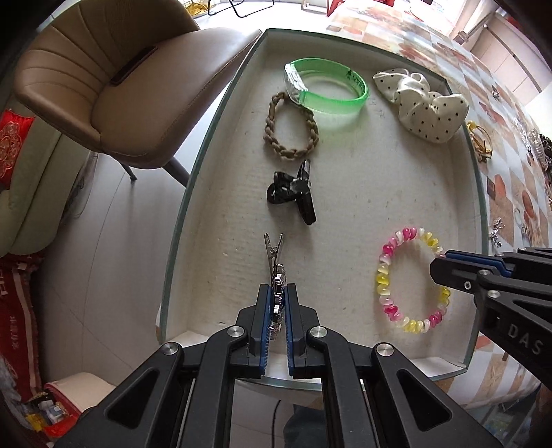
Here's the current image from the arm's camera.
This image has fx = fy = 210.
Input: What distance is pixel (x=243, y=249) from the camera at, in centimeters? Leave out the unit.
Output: 13
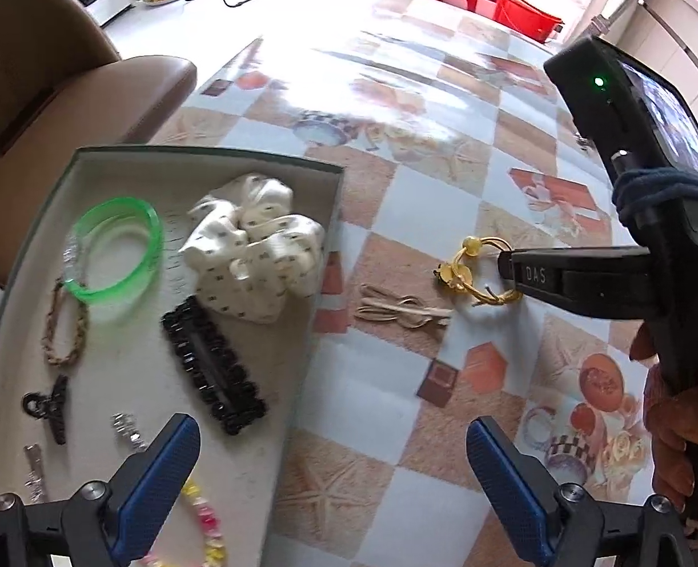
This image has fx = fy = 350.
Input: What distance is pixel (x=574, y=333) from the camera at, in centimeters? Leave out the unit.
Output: 21
